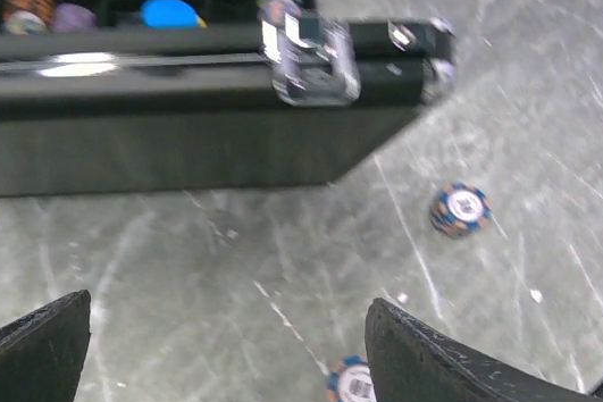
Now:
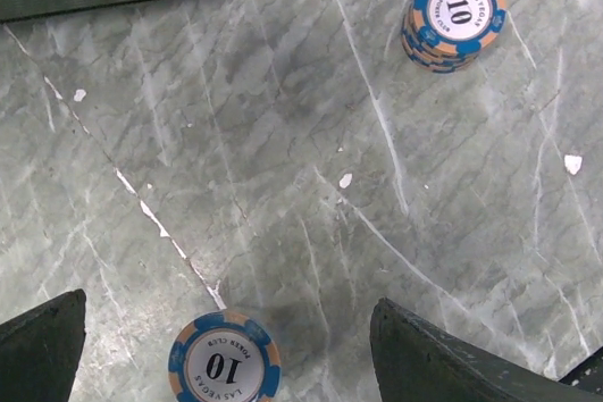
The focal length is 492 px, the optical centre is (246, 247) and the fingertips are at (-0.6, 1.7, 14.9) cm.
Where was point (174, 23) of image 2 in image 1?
[293, 197]
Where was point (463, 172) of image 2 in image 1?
[473, 296]
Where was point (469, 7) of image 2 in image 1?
[471, 204]
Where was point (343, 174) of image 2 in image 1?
[401, 294]
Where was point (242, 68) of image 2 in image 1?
[336, 227]
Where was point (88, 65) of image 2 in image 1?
[238, 216]
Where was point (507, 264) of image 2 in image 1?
[505, 353]
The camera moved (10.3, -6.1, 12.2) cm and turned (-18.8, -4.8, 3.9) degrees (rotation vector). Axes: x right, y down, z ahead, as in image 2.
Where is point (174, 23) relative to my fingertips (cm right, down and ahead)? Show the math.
In image 1: (293, 197)
Lens distortion: small
Corrected for the turn = (293, 197) rotated by (18.8, 4.8, -3.9) degrees = (332, 15)
Disparity in x = 332 − 174 = 158 px
Pixels from centre = 332 − 246 = 86 px
Depth = (focal length × move right − pixels from centre × move ahead) ÷ disparity = (492 × 10.3 − 86 × 12.2) ÷ 158 = (5067.6 − 1049.2) ÷ 158 = 4018.4 ÷ 158 = 25.4 cm
Right of the camera = (x − centre x) × depth ÷ focal length = (174 − 246) × 25.4 ÷ 492 = -3.7 cm
Down from the camera = (y − centre y) × depth ÷ focal length = (23 − 247) × 25.4 ÷ 492 = -11.6 cm
From the fingertips = (right, down, depth) − fingertips = (-3.7, -11.6, 25.4) − (-0.6, 1.7, 14.9) = (-3.1, -13.3, 10.5) cm
Between the fingers? no
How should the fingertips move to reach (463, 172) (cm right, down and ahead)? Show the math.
In image 1: (473, 296)
Lens distortion: small
Corrected for the turn = (473, 296) rotated by (18.8, 4.8, -3.9) degrees = (530, 112)
Disparity in x = 530 − 463 = 67 px
Pixels from centre = 530 − 246 = 284 px
Depth = (focal length × move right − pixels from centre × move ahead) ÷ disparity = (492 × 10.3 − 284 × 12.2) ÷ 67 = (5067.6 − 3464.8) ÷ 67 = 1602.8 ÷ 67 = 23.9 cm
Right of the camera = (x − centre x) × depth ÷ focal length = (463 − 246) × 23.9 ÷ 492 = 10.5 cm
Down from the camera = (y − centre y) × depth ÷ focal length = (172 − 247) × 23.9 ÷ 492 = -3.6 cm
From the fingertips = (right, down, depth) − fingertips = (10.5, -3.6, 23.9) − (-0.6, 1.7, 14.9) = (11.1, -5.3, 9.0) cm
Between the fingers? no
